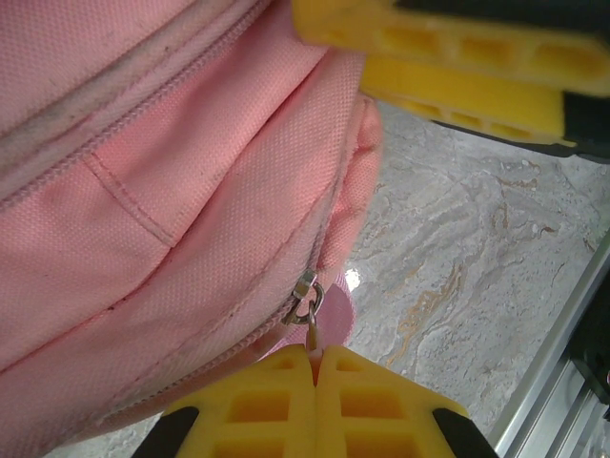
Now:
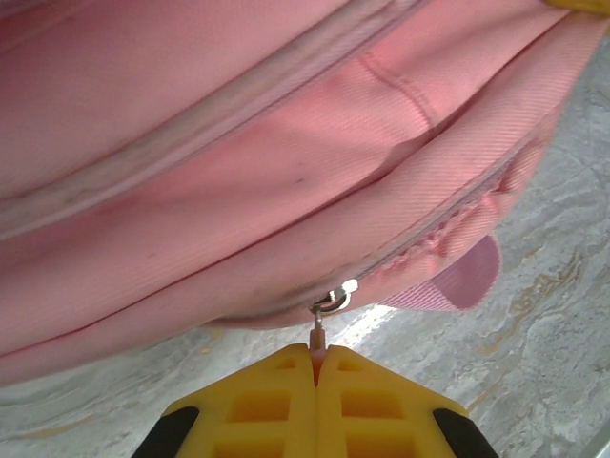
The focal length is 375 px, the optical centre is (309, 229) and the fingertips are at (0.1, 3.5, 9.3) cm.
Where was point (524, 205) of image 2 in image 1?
[401, 227]
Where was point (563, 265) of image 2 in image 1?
[445, 279]
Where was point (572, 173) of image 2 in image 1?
[443, 190]
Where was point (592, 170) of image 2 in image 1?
[461, 185]
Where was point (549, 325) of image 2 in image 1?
[437, 339]
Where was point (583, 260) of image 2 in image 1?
[462, 271]
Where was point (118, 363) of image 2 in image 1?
out of view
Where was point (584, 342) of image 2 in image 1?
[471, 347]
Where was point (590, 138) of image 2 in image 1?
[456, 155]
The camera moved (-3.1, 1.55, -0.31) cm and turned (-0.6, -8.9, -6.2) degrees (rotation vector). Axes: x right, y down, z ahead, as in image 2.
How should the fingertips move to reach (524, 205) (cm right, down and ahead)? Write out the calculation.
In image 1: (401, 227)
Lens distortion: small
Without the rotation = (401, 227) rotated by (0.6, 8.9, 6.2) degrees = (465, 237)
Parallax in x = 465 − 524 = -59 px
Pixels from centre = 465 − 309 = 156 px
Depth = (focal length × move right − pixels from centre × move ahead) ÷ parallax = (375 × (-3.1) − 156 × (-0.31)) ÷ (-59) = (-1162.5 − (-48.36)) ÷ (-59) = -1114.14 ÷ (-59) = 18.9 cm
Right of the camera = (x − centre x) × depth ÷ focal length = (524 − 309) × 18.9 ÷ 375 = 10.8 cm
Down from the camera = (y − centre y) × depth ÷ focal length = (205 − 229) × 18.9 ÷ 375 = -1.2 cm
From the fingertips = (right, down, depth) − fingertips = (10.8, -1.2, 18.9) − (0.1, 3.5, 9.3) = (10.7, -4.7, 9.6) cm
Is that point where the fingertips would close? no
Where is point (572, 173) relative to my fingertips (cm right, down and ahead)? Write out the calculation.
In image 1: (443, 190)
Lens distortion: small
Without the rotation = (443, 190) rotated by (0.6, 8.9, 6.2) degrees = (517, 202)
Parallax in x = 517 − 572 = -55 px
Pixels from centre = 517 − 309 = 208 px
Depth = (focal length × move right − pixels from centre × move ahead) ÷ parallax = (375 × (-3.1) − 208 × (-0.31)) ÷ (-55) = (-1162.5 − (-64.48)) ÷ (-55) = -1098.02 ÷ (-55) = 20.0 cm
Right of the camera ≈ 14.2 cm
Down from the camera ≈ -3.0 cm
From the fingertips = (right, down, depth) − fingertips = (14.2, -3.0, 20.0) − (0.1, 3.5, 9.3) = (14.1, -6.5, 10.7) cm
Is that point where the fingertips would close? no
